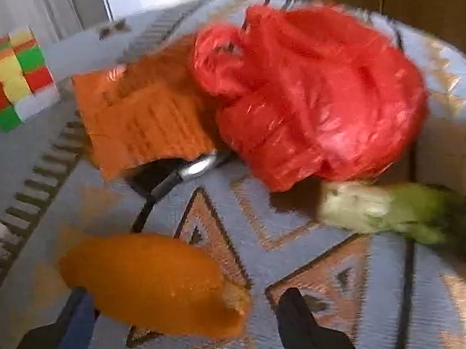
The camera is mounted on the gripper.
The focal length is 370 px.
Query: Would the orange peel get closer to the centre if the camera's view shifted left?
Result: yes
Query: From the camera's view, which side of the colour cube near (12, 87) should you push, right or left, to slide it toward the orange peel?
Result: left
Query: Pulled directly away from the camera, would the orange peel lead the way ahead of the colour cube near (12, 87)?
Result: no
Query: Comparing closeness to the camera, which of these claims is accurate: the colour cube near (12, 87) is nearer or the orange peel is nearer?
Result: the orange peel is nearer
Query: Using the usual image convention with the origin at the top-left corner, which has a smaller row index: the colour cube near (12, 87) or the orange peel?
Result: the colour cube
